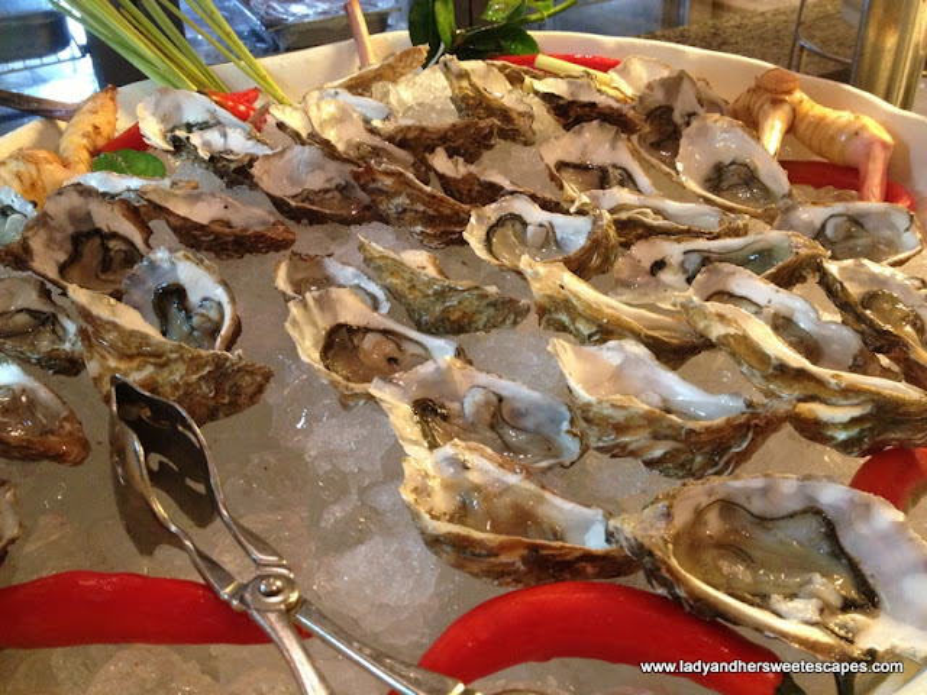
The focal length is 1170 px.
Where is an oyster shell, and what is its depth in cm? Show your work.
Pixel: (504, 520)
Edges: (406, 479), (629, 572)
Size in pixels = √((629 - 406)² + (572 - 479)²) = 242 px
Physical size ≈ 10.0 cm
Depth = focal length · physical size / size in pixels = 1170 · 10.0 / 242 = 48.3 cm
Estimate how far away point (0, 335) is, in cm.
57.2
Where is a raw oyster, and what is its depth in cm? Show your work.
Pixel: (659, 411)
Edges: (549, 348), (758, 446)
Size in pixels = √((758 - 549)² + (446 - 348)²) = 231 px
Physical size ≈ 9.8 cm
Depth = focal length · physical size / size in pixels = 1170 · 9.8 / 231 = 49.6 cm
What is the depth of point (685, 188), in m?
0.674
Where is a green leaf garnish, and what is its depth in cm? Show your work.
Pixel: (131, 164)
Edges: (94, 159), (165, 170)
Size in pixels = √((165 - 94)² + (170 - 159)²) = 72 px
Physical size ≈ 4.3 cm
Depth = focal length · physical size / size in pixels = 1170 · 4.3 / 72 = 69.9 cm
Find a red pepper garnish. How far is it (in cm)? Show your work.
Pixel: (840, 180)
Edges: (779, 162), (916, 203)
Size in pixels = √((916 - 779)² + (203 - 162)²) = 143 px
Physical size ≈ 8.9 cm
Depth = focal length · physical size / size in pixels = 1170 · 8.9 / 143 = 72.8 cm
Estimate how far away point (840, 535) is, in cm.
47.1
